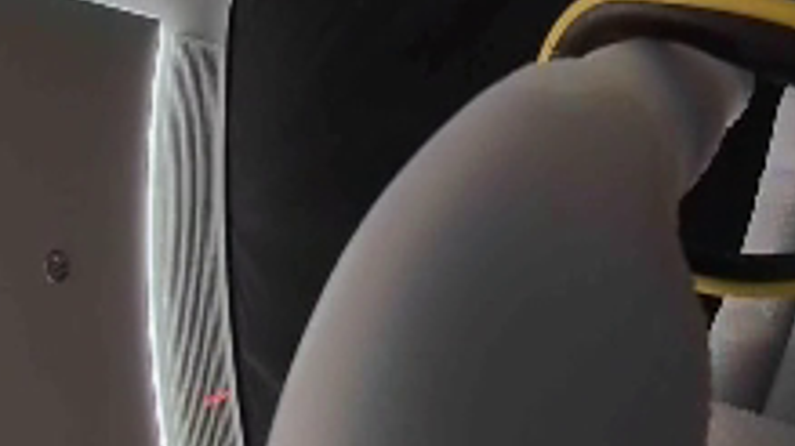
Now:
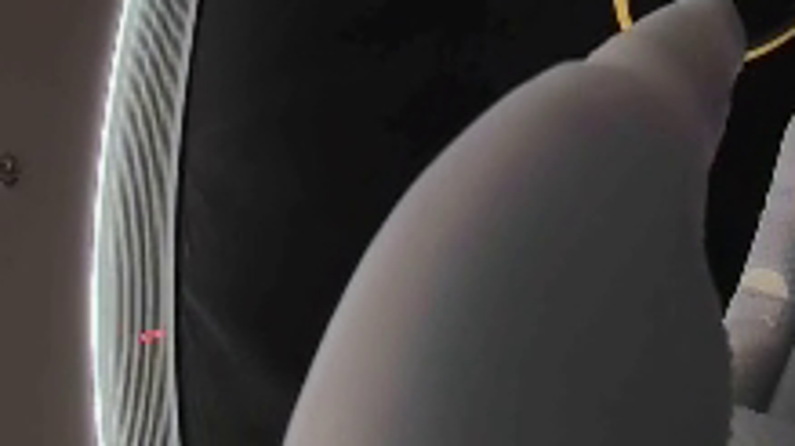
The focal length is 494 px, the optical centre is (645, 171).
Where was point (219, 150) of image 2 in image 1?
[262, 210]
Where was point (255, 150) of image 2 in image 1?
[296, 205]
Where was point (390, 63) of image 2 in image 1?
[416, 101]
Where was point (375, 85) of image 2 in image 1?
[405, 125]
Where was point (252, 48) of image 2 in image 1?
[283, 106]
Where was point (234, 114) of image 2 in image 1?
[272, 173]
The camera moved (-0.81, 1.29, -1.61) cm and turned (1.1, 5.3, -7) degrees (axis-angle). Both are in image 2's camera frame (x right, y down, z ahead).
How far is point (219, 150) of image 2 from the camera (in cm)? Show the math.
Same point in image 1: (262, 210)
Lens distortion: too large to triangulate
Depth by eye ≈ 80.6 cm
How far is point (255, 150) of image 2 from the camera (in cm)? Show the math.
Same point in image 1: (296, 205)
Lens distortion: too large to triangulate
Depth by eye ≈ 73.4 cm
